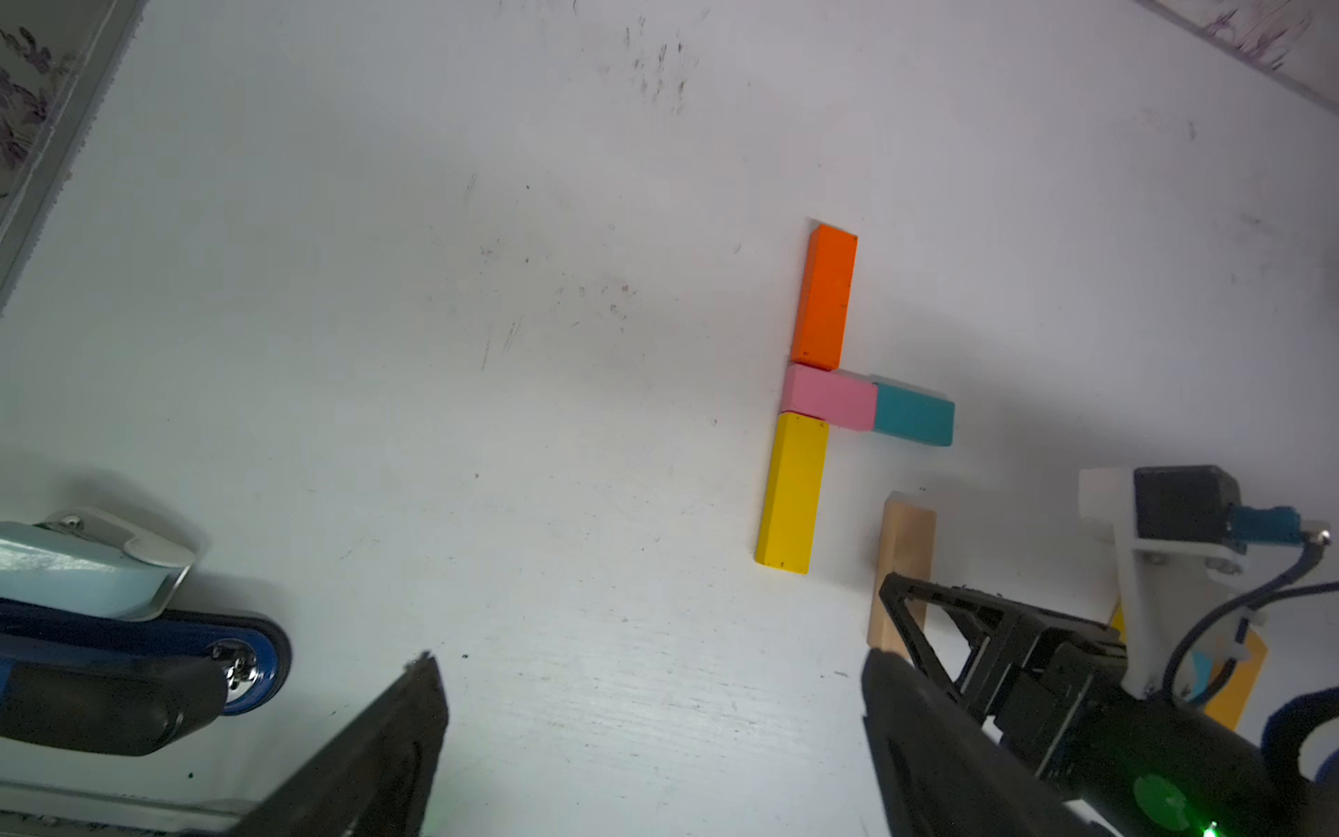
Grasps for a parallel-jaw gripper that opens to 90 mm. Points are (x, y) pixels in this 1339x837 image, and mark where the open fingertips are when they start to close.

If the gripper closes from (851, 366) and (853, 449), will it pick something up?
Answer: Yes

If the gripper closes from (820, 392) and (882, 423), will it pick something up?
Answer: No

